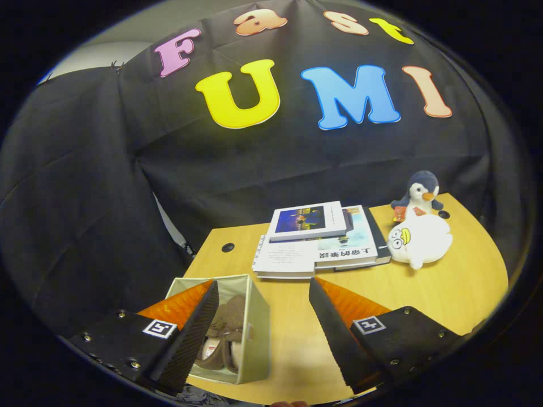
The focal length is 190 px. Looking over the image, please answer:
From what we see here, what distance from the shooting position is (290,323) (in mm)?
344

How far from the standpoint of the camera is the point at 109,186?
629mm

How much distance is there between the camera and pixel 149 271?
2.578ft

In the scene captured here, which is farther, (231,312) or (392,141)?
(392,141)

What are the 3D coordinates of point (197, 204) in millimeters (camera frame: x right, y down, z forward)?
(-379, 3, 902)

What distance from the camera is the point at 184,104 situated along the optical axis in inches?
24.91

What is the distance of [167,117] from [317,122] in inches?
25.76

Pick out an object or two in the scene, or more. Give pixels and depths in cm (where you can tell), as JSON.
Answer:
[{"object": "brown fuzzy shoes", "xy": [227, 333]}, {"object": "white plush toy", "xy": [419, 240], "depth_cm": 34.0}, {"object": "grey penguin plush", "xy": [419, 195], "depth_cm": 39.9}, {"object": "wooden bench", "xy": [451, 294]}]

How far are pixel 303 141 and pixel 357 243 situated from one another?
18.31 inches

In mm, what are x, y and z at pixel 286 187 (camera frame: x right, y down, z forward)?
(64, -76, 784)

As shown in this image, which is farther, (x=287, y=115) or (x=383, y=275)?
(x=287, y=115)

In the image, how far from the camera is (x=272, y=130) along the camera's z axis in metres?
0.664

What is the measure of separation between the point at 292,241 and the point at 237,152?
46.9 cm

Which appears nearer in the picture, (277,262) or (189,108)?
(277,262)

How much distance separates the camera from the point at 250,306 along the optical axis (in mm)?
272

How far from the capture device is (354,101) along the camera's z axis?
54.3 cm

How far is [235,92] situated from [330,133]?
41.1 centimetres

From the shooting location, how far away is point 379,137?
1.967 ft
